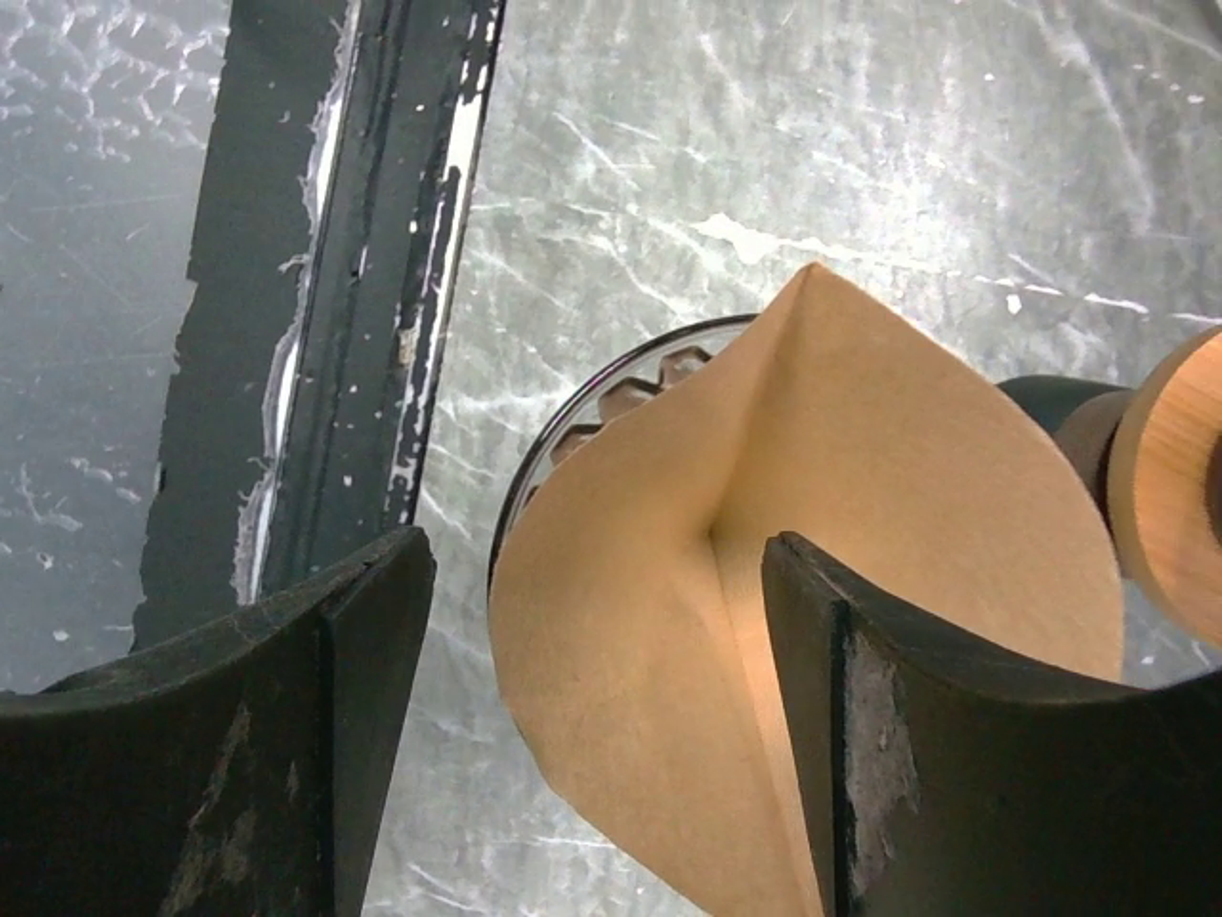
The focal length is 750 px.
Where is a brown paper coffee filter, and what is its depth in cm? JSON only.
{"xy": [833, 428], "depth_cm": 15.3}
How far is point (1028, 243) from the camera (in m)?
0.345
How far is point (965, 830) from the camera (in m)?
0.064
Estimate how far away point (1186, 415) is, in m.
0.200
